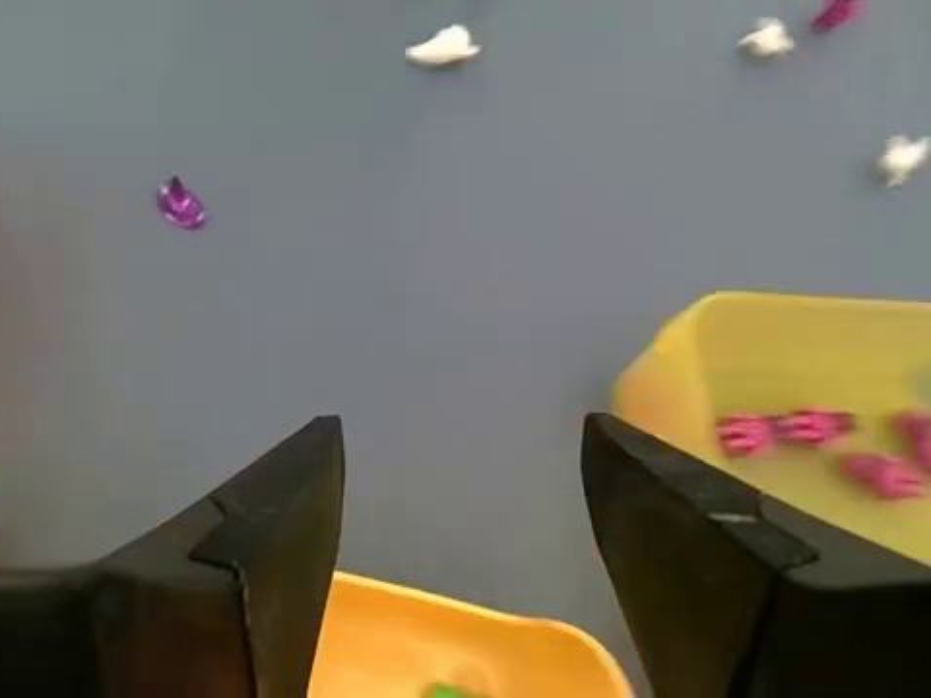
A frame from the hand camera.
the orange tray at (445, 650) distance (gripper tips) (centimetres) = 14.0
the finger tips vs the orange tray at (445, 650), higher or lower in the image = higher
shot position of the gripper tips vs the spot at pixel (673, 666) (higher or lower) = higher
